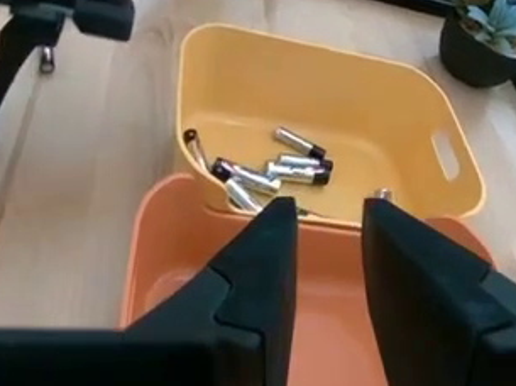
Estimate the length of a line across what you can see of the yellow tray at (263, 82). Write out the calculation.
Physical span ≈ 20.8 cm
Edge pixels: (179, 112), (467, 148)
Span in the image = sqrt((467 - 179)^2 + (148 - 112)^2) = 290 px
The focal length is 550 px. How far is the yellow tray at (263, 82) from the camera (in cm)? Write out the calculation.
Depth = focal length * physical span / span in the image = 550 * 20.8 / 290 = 39.4 cm
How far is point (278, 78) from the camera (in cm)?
41.4
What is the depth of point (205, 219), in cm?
30.1
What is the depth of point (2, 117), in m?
0.36
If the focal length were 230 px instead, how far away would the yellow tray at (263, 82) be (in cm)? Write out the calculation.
Depth = focal length * physical span / span in the image = 230 * 20.8 / 290 = 16.5 cm
